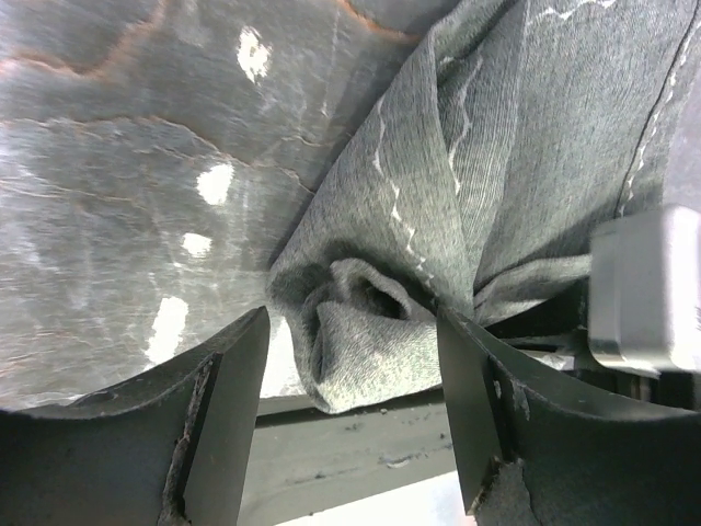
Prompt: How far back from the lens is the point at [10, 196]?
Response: about 12.0 centimetres

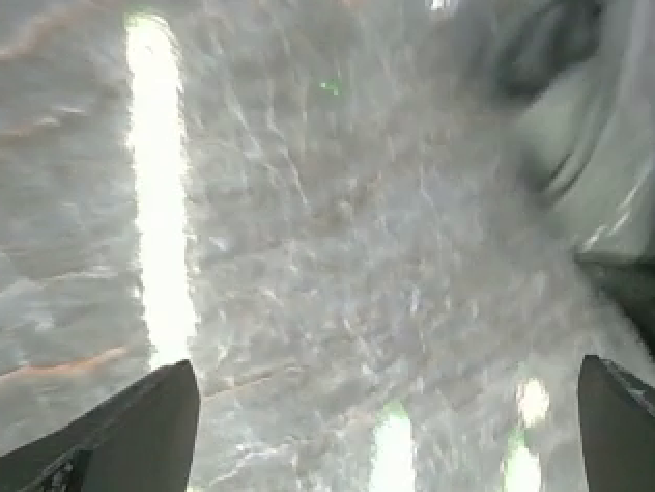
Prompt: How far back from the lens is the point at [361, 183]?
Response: about 28.7 centimetres

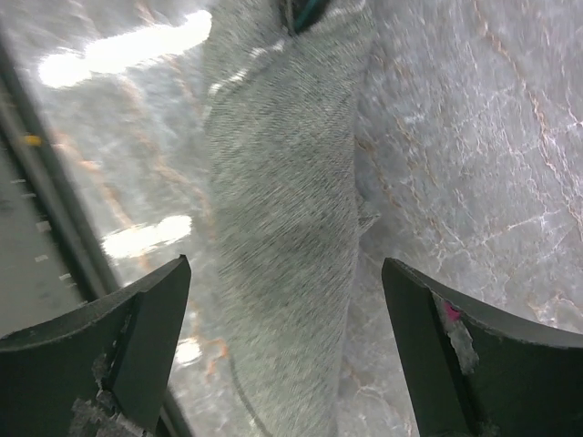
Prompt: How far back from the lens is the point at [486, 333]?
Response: about 7.3 centimetres

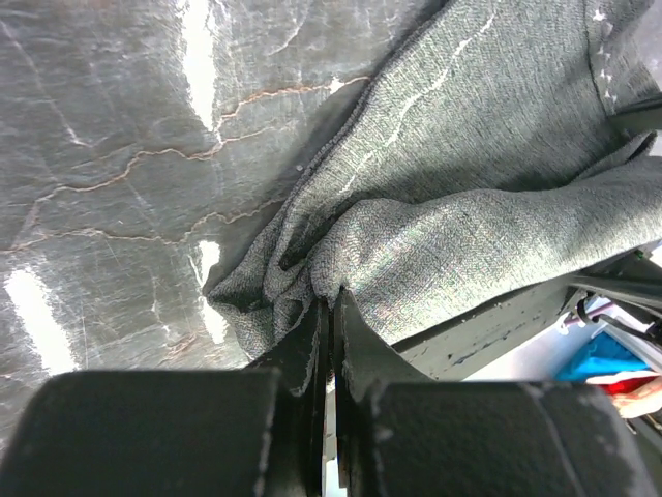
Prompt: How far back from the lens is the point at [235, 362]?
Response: about 17.8 centimetres

